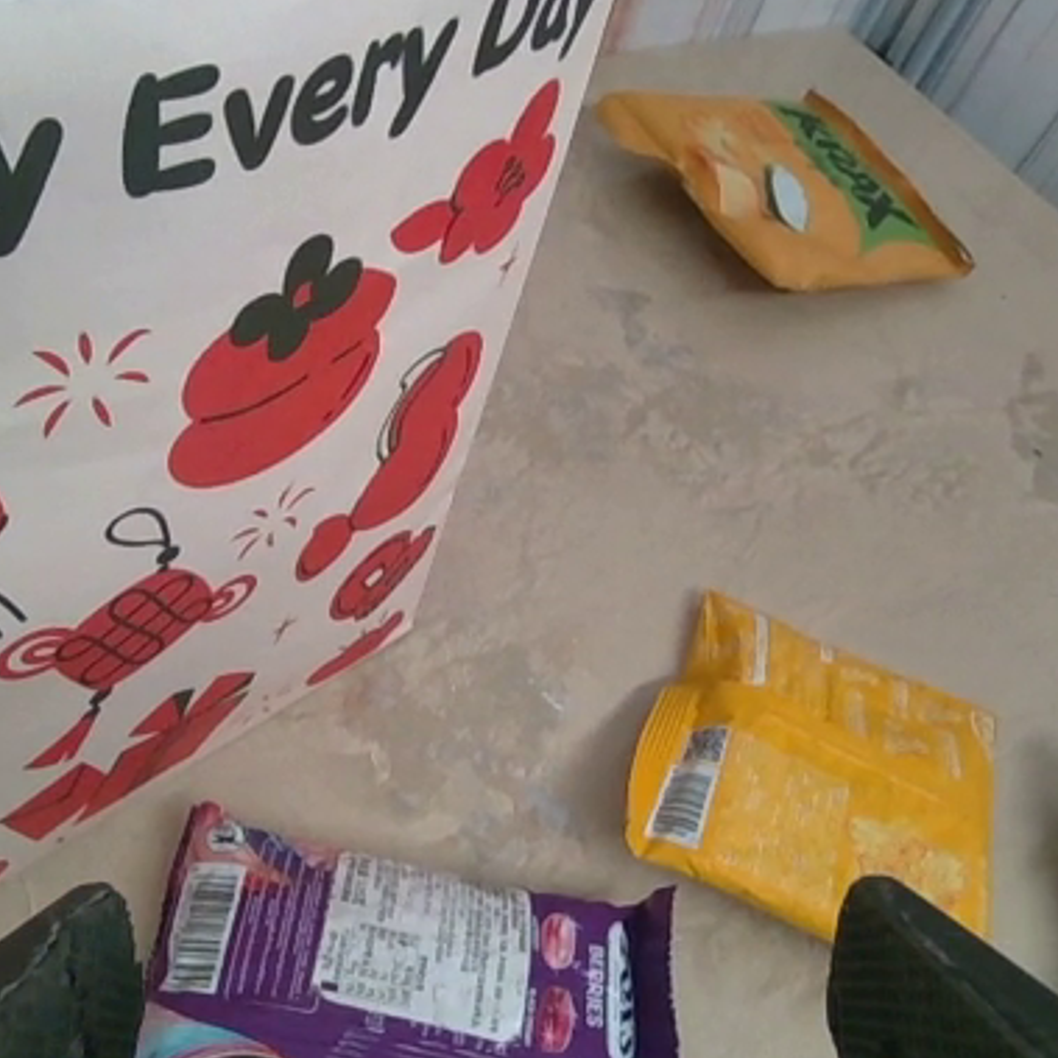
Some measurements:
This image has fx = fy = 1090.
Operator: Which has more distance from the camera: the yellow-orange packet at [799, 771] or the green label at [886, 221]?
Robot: green label
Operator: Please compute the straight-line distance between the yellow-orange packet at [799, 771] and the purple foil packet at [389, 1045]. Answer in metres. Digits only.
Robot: 0.169
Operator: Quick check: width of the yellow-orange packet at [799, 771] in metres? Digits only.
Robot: 0.124
